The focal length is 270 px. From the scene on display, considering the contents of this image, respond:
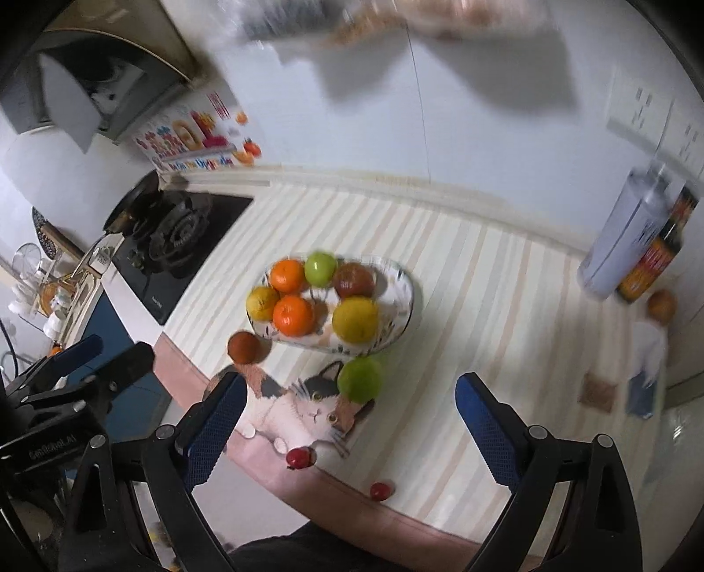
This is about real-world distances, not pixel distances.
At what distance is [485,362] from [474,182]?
0.287 m

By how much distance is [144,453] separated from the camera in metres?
0.055

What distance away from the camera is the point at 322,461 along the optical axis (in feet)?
1.060

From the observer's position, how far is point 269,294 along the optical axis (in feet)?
1.331

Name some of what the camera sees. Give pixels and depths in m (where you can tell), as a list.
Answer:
- green fruit (360, 379): 0.317 m
- oval patterned plate (403, 304): 0.384 m
- metal can (625, 238)
- brown-red fruit (243, 346): 0.389 m

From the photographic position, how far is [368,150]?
17.34 inches

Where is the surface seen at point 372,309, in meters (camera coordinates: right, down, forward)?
(0.027, 0.013, 0.344)

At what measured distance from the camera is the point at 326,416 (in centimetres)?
35.3

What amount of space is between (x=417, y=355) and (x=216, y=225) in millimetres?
589

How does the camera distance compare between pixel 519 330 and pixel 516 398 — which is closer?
pixel 516 398

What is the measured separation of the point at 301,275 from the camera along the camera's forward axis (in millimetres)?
426

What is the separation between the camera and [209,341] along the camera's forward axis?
0.467 metres

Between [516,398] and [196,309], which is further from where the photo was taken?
[196,309]

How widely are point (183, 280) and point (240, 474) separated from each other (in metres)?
1.013

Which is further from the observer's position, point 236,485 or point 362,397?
point 236,485

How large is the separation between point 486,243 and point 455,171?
0.437ft

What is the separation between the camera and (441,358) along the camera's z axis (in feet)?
1.150

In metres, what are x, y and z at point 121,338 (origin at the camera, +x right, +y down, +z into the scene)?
(-1.078, 0.184, 0.933)
